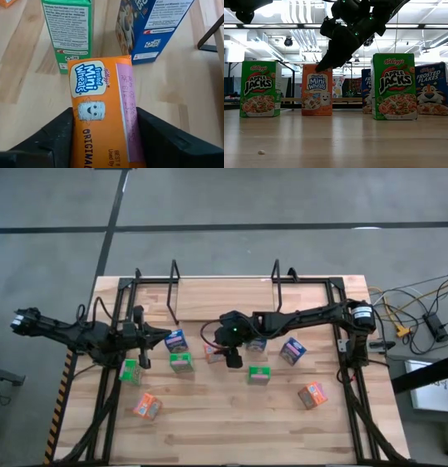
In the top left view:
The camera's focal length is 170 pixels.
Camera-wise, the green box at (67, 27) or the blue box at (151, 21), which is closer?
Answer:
The green box.
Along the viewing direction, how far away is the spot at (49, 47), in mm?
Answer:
Approximately 253 mm.
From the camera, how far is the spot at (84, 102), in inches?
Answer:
Approximately 3.6 in.
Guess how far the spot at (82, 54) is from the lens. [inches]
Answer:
Approximately 7.6 in.
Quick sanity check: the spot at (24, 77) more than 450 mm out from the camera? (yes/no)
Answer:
No.
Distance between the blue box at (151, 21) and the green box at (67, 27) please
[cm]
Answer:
Approximately 8.5 cm.
